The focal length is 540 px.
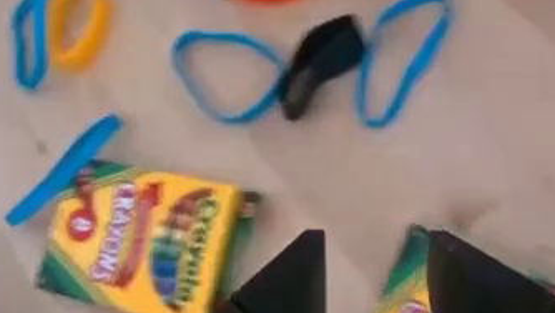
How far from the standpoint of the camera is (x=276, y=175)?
274mm

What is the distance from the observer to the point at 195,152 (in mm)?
291

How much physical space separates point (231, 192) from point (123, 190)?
59mm

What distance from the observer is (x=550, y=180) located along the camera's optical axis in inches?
9.15

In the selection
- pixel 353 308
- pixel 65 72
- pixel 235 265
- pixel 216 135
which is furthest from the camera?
pixel 65 72

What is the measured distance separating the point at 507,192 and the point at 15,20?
30.2cm

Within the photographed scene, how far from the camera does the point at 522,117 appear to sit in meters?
0.24

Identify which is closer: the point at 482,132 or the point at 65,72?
the point at 482,132

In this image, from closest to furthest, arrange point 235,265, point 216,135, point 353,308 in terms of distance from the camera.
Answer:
point 353,308, point 235,265, point 216,135

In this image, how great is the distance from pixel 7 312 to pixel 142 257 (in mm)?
90

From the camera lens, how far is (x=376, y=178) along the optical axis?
257 millimetres

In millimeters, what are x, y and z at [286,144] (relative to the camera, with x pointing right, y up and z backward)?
(5, 6, -276)

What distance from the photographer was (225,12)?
30.7 cm

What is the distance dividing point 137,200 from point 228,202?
50 millimetres

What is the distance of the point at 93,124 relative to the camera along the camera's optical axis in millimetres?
310

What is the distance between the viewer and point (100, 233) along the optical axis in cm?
28.3

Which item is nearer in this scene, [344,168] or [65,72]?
[344,168]

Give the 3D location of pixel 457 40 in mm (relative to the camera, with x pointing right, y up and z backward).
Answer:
(90, 58, -262)

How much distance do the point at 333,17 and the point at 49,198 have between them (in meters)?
0.18

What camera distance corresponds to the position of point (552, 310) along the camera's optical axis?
69 mm

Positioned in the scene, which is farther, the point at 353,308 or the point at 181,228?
the point at 181,228

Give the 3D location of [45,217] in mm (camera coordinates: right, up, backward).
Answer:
(-126, -33, -310)

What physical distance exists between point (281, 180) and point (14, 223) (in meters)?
0.15
